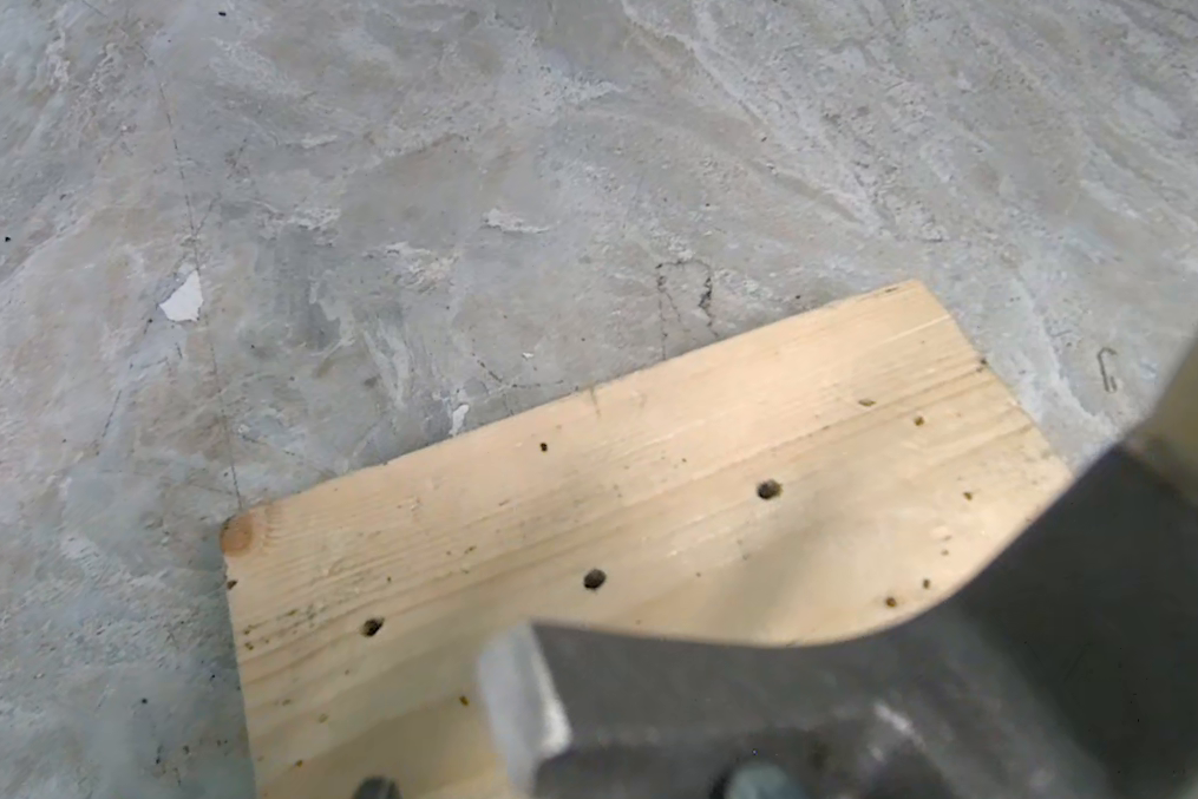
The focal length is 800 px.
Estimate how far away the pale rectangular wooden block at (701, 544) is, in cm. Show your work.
Actual span ≈ 20.2 cm
Endpoints: (246, 706), (1033, 426)
Span in the image = √((1033 − 246)² + (706 − 426)²) = 835 px
Depth = focal length × actual span / span in the image = 800 × 20.2 / 835 = 19.4 cm
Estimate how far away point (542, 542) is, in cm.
19.2
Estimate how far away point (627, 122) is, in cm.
32.5
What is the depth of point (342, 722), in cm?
17.3
